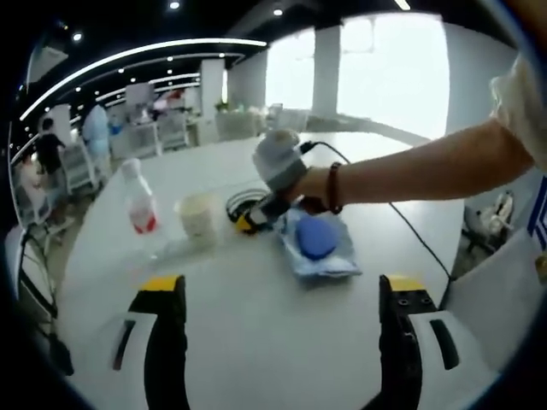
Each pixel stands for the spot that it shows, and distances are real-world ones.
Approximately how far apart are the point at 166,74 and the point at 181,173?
6214 millimetres

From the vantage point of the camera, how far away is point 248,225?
322 mm

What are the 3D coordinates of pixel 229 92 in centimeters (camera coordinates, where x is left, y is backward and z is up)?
(183.9, -551.5, 387.3)

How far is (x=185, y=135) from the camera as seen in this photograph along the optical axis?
248.1 centimetres

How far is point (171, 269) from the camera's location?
0.25m

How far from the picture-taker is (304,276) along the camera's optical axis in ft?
0.78

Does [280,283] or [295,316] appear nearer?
[295,316]

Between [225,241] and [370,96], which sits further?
[370,96]

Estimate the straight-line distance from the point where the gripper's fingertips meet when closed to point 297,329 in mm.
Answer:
126

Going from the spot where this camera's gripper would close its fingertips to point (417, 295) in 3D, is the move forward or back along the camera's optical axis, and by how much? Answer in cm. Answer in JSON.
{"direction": "back", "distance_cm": 5.7}

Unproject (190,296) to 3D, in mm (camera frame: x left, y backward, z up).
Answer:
(130, -210, -138)

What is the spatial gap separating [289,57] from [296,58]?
23.5cm

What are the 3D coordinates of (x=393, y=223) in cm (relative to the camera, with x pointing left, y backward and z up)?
(-27.2, -37.6, -5.5)

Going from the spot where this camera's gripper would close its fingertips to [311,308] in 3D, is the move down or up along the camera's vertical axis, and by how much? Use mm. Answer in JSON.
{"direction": "down", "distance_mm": 94}

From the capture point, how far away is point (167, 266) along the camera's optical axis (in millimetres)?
251

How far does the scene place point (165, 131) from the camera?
2.29 meters

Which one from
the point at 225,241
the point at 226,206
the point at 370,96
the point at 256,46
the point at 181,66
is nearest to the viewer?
the point at 225,241

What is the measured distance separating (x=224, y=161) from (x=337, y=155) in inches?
20.76

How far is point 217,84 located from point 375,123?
461.5 cm

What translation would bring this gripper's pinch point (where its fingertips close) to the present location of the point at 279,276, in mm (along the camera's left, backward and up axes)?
(-1, -134, -64)

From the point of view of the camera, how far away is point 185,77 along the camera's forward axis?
4351mm

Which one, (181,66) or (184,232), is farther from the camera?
(181,66)

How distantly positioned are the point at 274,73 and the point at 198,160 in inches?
155.96

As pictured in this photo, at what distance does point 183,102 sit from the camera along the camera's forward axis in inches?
185.34

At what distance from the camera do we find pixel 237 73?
4836 mm

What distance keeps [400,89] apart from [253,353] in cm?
262.6

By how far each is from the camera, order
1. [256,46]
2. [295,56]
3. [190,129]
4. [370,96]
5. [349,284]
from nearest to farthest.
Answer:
[349,284]
[370,96]
[190,129]
[295,56]
[256,46]
